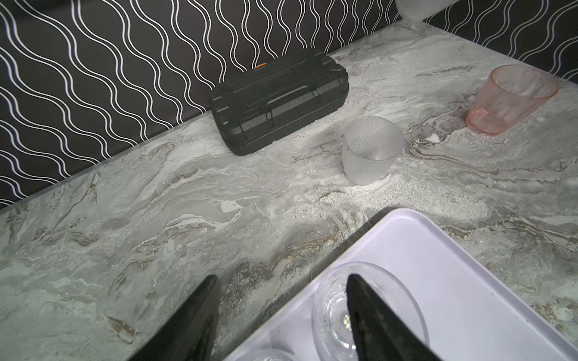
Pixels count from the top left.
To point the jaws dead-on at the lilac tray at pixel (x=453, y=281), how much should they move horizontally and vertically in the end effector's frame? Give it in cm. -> 19.4 centimetres to the right and 12.4 centimetres down.
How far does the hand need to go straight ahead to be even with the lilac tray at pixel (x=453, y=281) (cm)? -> 9.1 centimetres.
